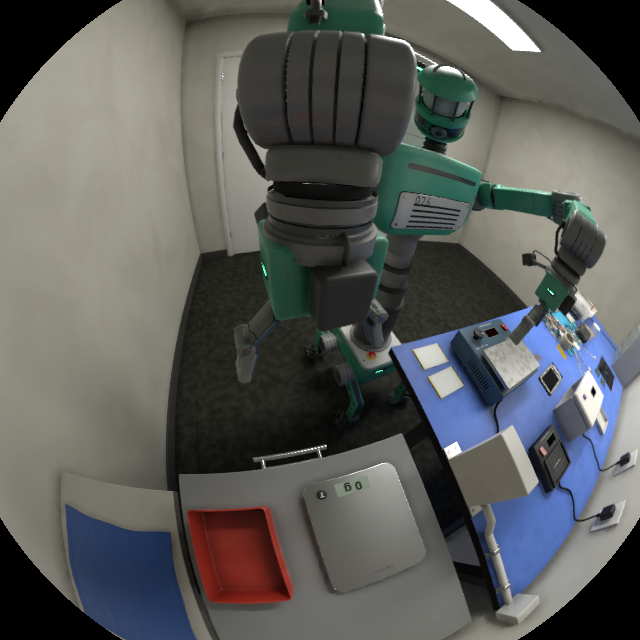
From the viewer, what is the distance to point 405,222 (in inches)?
19.61

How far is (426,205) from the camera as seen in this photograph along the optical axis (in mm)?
473

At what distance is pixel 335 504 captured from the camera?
28.7cm

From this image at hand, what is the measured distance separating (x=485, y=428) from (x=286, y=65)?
0.587m

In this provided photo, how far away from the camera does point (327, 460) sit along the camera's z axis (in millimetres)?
359

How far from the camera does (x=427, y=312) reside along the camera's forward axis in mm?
1774

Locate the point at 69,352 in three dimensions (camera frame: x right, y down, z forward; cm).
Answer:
(-73.0, 9.5, 36.2)

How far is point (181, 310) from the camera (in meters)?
1.442

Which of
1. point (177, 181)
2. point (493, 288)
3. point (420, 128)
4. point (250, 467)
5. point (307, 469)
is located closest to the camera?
point (307, 469)

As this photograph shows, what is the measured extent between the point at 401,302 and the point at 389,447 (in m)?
0.580

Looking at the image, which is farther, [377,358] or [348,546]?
[377,358]

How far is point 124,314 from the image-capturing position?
2.333ft

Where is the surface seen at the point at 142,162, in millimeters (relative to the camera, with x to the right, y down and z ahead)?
(-951, -844, 735)

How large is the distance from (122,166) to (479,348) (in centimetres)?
148.3

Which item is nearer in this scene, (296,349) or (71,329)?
(71,329)

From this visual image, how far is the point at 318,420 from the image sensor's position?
110.5 centimetres

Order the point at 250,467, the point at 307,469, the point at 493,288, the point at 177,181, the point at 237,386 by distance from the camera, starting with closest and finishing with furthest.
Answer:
the point at 307,469
the point at 250,467
the point at 237,386
the point at 177,181
the point at 493,288

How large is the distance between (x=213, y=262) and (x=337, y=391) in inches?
69.43

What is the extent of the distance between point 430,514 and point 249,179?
7.609 ft

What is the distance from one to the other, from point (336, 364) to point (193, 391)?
0.881 m

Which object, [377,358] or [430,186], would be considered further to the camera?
[377,358]

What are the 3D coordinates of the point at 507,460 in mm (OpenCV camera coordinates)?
(258, 193, 192)

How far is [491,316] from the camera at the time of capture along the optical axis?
1827mm
